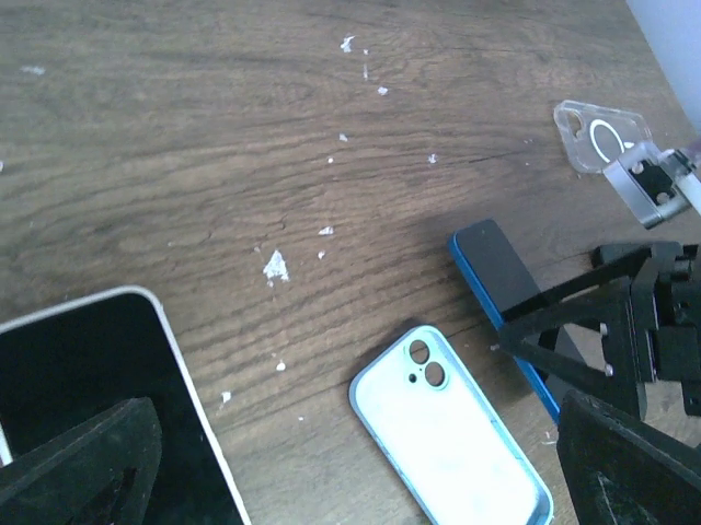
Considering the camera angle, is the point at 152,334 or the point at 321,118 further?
the point at 321,118

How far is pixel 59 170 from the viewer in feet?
0.722

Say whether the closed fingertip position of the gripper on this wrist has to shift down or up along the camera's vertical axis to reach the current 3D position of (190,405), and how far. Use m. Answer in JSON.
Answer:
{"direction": "down", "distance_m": 0.032}

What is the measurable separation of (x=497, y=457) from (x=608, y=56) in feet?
1.648

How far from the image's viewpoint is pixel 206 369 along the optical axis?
0.223 metres

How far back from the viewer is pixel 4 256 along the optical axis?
0.653 ft

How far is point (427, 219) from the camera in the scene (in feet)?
1.043

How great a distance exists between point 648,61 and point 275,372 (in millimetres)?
640

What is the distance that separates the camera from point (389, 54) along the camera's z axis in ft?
1.157

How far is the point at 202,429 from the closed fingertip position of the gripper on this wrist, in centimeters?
13.7

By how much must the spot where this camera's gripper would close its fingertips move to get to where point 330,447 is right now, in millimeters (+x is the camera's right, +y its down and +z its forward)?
(-14, 67, 143)

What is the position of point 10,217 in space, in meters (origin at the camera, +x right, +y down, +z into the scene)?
(-0.166, -0.024, 0.204)

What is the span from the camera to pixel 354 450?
244 mm

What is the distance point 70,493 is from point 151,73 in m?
0.256

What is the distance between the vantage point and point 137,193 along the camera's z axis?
234mm

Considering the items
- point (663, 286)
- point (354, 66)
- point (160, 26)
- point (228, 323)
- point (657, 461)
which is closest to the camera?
point (657, 461)

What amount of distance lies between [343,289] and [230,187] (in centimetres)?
9.3

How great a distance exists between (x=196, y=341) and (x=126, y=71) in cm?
16.5

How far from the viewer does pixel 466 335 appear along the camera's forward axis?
0.991 feet

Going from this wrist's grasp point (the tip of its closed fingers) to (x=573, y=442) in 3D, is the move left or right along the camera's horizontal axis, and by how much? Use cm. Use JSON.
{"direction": "right", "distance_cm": 4.5}

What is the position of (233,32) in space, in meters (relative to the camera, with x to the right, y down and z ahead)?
(-0.083, -0.161, 0.292)

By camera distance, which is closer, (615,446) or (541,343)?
(615,446)

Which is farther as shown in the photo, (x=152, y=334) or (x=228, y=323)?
(x=228, y=323)

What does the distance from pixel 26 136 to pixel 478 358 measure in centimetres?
29.9

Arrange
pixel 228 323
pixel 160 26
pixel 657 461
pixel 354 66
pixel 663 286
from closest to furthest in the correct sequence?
pixel 657 461 → pixel 663 286 → pixel 228 323 → pixel 160 26 → pixel 354 66

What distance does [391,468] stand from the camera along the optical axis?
250 mm

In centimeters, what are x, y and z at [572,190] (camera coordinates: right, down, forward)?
(20.7, -7.2, 40.7)
